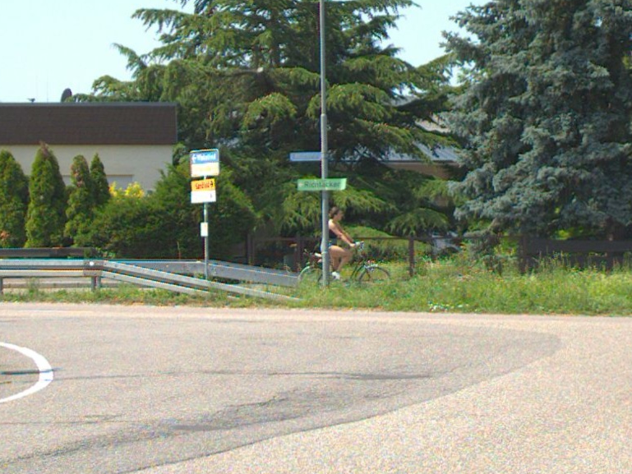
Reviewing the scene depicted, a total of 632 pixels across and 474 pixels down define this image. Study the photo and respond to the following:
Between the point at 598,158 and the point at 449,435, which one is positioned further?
the point at 598,158

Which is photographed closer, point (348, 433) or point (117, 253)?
point (348, 433)

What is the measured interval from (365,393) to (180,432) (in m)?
4.15

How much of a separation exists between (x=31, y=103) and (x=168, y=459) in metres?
56.8

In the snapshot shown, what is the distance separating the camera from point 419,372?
2492 centimetres

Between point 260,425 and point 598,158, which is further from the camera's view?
point 598,158

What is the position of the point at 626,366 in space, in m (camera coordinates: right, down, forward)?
(2.78, 1.15, 25.19)

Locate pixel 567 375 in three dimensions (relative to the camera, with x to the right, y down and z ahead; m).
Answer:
(2.14, 1.17, 24.03)

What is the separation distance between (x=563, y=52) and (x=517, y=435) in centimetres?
4750

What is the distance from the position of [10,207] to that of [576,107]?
13.4 meters

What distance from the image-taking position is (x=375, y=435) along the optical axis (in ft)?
59.3

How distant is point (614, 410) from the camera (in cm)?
2029

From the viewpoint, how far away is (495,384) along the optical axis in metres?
23.2

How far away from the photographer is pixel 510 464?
16.3m

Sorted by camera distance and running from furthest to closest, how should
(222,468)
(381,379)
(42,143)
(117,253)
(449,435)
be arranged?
(42,143), (117,253), (381,379), (449,435), (222,468)

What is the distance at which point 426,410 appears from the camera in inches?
811

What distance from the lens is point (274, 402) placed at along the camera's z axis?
70.8 ft

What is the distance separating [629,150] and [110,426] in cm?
4643

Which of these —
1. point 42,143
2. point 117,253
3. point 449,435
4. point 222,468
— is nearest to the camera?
point 222,468

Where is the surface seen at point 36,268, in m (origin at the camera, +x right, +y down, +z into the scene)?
(-5.21, 0.58, 52.54)

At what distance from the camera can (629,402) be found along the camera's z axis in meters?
21.0

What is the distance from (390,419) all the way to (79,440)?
9.08 ft

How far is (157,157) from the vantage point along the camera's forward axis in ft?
244
